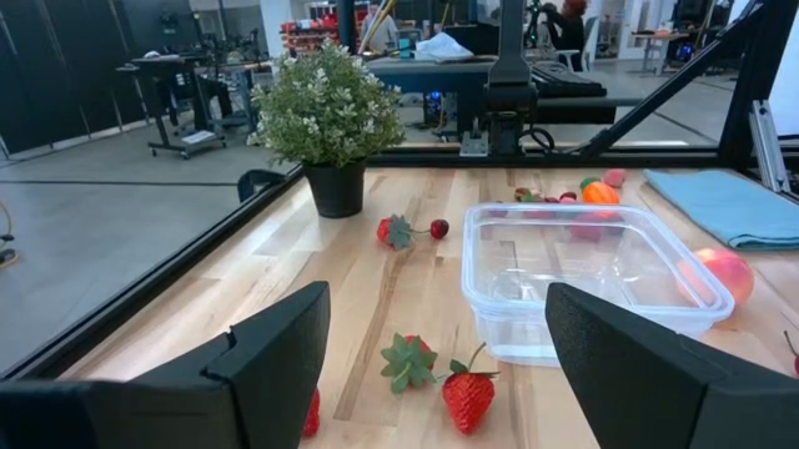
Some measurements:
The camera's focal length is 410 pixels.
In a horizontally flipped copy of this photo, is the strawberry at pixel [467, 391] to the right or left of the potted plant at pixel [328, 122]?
left

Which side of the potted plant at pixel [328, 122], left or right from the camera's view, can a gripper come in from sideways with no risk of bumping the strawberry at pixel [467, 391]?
left

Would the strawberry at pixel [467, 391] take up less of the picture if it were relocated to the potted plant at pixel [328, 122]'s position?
yes

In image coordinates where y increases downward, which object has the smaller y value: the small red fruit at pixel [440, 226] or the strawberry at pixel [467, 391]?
the small red fruit

